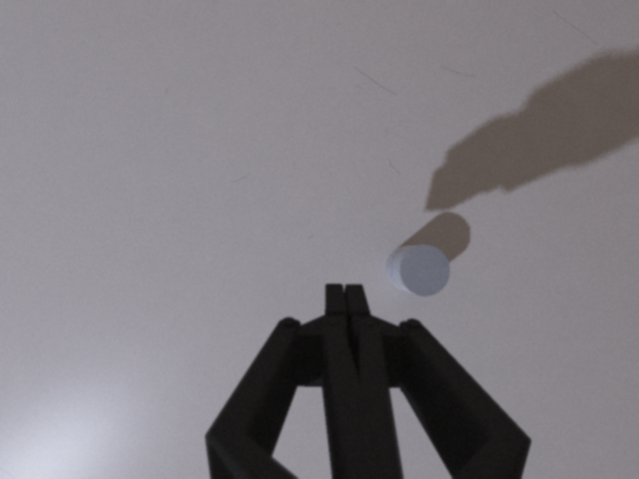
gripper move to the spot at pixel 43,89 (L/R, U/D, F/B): Left: 20.7 cm / up: 10.9 cm / forward: 11.1 cm.
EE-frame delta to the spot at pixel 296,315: Left: 2.9 cm / down: 4.8 cm / forward: 7.2 cm.
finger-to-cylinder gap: 8.1 cm.
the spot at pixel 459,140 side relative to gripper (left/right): Right.
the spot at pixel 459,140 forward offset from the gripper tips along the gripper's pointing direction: 12.6 cm.
